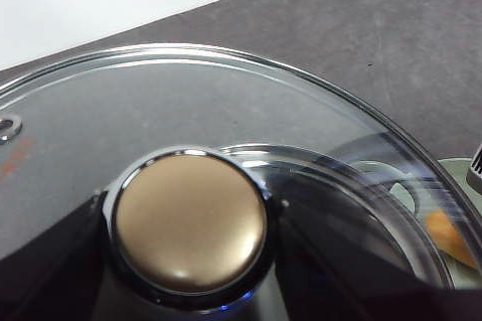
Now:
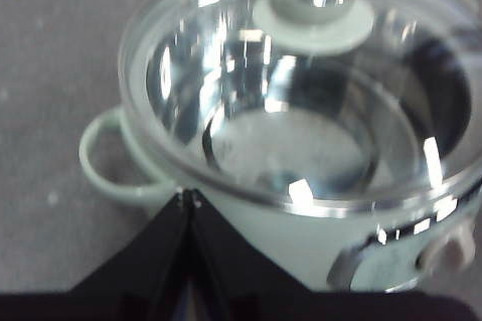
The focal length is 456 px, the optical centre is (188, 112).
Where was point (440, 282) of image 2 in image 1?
out of view
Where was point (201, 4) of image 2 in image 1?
hidden
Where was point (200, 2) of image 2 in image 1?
hidden
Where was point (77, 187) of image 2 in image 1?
out of view
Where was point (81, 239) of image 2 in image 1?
out of view
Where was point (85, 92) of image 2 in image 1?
hidden
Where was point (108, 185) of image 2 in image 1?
out of view
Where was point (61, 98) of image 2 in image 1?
hidden
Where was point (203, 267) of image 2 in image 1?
on the gripper
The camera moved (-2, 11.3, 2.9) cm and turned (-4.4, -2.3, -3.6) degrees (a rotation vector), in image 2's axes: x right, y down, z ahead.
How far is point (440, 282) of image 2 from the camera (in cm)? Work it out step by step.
Same point in image 1: out of view, so can't triangulate
Depth by eye ≈ 32.6 cm
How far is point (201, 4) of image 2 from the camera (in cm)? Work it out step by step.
Same point in image 1: hidden, so can't triangulate
Depth by eye ≈ 35.3 cm
